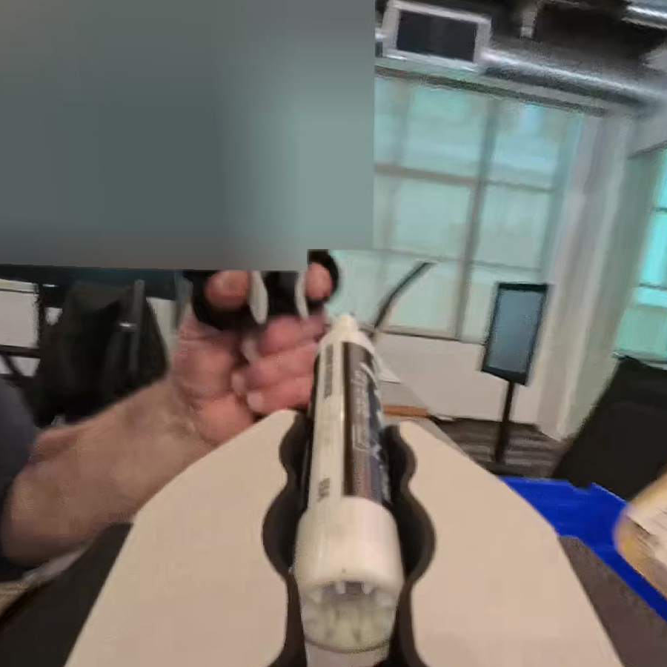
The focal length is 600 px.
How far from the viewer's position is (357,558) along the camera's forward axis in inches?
3.24

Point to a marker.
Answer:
(347, 490)

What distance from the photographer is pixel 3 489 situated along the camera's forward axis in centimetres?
44.6

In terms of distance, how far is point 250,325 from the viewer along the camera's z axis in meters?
0.366

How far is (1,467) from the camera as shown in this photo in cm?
44.2

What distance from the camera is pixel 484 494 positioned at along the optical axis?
9.8cm

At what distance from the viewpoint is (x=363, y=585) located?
0.082 meters
